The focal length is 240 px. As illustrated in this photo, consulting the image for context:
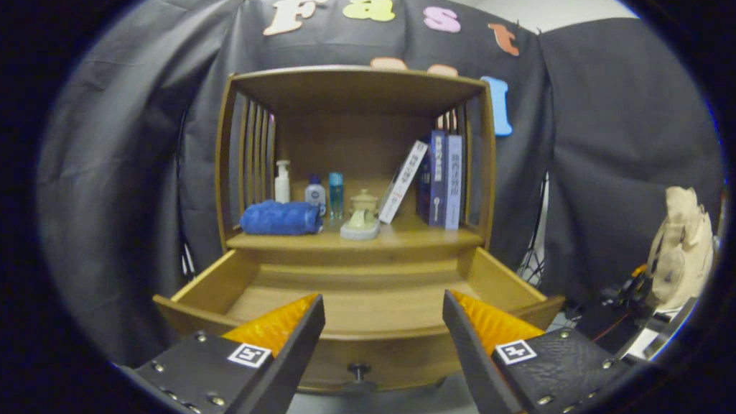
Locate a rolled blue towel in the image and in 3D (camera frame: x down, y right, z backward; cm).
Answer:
(280, 218), at (2.6, -18.2, -46.4)

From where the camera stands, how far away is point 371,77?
16.01 inches

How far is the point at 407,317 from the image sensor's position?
367 mm

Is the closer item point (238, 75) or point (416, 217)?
point (238, 75)

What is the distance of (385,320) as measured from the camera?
1.185 feet

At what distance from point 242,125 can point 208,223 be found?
45.6 cm

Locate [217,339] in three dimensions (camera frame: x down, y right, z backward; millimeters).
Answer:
(63, -65, -67)

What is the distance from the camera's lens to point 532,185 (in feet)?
3.00

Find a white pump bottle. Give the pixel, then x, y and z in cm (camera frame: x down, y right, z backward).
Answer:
[281, 181], at (-8.4, -25.0, -64.6)

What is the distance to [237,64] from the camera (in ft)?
2.15

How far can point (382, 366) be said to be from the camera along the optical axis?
209mm

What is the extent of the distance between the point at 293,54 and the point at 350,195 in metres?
0.67

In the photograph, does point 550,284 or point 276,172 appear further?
point 550,284

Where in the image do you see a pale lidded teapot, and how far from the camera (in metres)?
(362, 215), 0.483 metres

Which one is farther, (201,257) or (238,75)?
(201,257)

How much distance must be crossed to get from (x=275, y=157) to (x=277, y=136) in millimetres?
81

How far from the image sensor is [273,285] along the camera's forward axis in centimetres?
45.5

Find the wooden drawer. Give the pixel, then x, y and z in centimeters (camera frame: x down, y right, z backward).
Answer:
(382, 307), at (21.4, 2.3, -39.8)

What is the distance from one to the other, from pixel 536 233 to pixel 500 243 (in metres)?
0.30

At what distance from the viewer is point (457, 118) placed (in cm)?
55.5

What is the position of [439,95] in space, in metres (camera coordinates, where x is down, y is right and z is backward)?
(-0.309, 0.167, -0.487)
